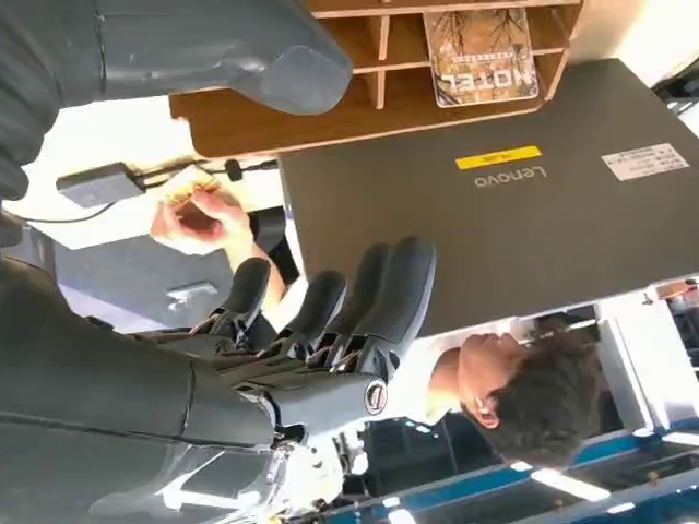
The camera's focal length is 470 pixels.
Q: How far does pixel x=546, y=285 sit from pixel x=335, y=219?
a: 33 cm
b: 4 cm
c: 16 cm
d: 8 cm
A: c
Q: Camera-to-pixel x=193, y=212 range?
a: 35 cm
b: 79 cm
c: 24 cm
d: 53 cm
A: d
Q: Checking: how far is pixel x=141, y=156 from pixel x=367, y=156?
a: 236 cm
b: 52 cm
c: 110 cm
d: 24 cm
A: d
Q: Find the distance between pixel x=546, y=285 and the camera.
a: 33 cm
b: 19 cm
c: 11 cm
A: a
